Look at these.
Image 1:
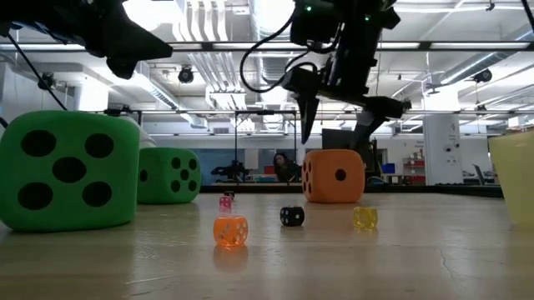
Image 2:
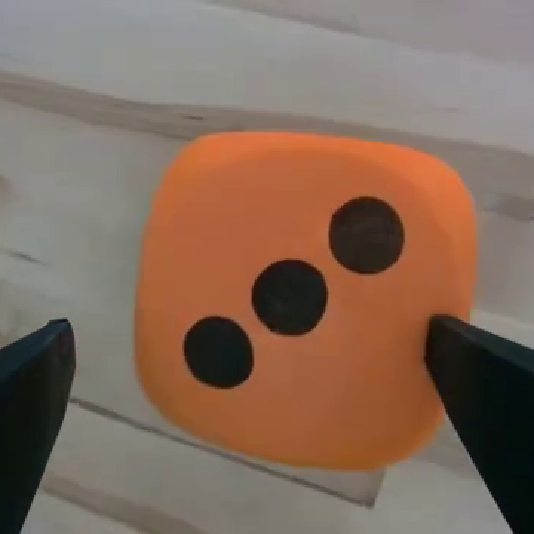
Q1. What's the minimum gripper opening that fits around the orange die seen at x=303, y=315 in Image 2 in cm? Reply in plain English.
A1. Width-wise, the orange die seen at x=303, y=315 in Image 2 comes in at 7 centimeters.

